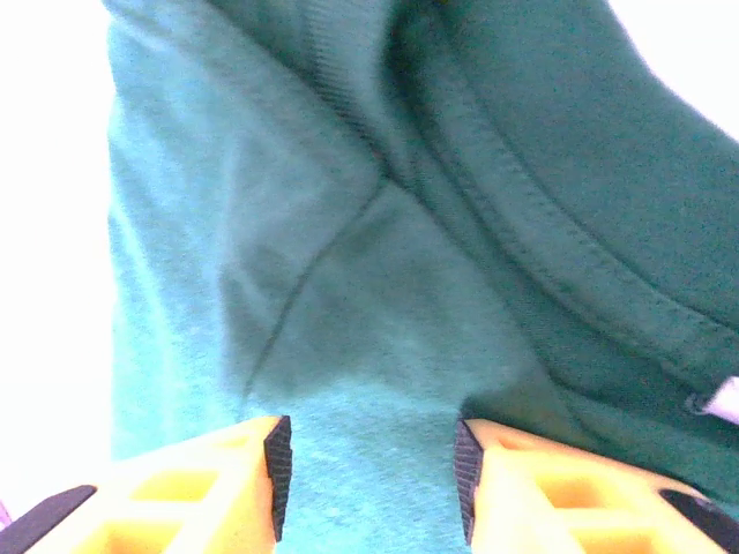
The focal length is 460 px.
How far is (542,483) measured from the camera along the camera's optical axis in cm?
6.9

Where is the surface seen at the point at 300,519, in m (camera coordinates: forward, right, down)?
(0.126, -0.019, 0.068)

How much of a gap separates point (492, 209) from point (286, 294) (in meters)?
0.048

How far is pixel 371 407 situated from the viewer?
102 mm

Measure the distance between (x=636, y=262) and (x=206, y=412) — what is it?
0.385 feet

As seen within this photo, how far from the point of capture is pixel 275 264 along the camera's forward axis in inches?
3.92

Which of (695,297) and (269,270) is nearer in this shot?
(695,297)

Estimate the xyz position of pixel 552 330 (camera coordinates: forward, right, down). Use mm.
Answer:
(80, 33, 9)

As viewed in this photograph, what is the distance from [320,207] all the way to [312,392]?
0.045 meters

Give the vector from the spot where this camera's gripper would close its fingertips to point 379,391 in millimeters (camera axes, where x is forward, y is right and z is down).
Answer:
(3, 1, -9)

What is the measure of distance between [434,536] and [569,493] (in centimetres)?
4.7

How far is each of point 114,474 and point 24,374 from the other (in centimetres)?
19.4

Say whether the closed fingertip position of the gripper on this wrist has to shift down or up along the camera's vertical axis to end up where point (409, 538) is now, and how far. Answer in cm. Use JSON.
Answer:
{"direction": "down", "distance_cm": 3.0}

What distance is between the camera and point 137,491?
6.5cm

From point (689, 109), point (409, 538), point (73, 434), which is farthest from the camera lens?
point (73, 434)

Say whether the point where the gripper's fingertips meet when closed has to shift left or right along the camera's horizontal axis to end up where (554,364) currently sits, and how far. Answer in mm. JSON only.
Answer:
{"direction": "right", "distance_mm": 32}

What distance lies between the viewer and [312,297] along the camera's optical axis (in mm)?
99

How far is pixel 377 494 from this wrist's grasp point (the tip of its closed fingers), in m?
0.025

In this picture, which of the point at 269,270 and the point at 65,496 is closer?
the point at 65,496

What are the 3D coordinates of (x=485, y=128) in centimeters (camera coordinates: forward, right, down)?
(7.5, 2.0, -2.5)

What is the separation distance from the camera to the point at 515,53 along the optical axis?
0.070 m

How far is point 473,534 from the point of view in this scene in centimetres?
8.4

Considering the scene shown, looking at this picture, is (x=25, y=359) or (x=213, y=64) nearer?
(x=213, y=64)

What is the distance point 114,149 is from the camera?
0.396 ft

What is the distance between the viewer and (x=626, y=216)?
0.069 meters

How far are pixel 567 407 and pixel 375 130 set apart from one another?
6.1cm

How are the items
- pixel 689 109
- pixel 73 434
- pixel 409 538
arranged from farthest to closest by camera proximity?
pixel 73 434 → pixel 409 538 → pixel 689 109
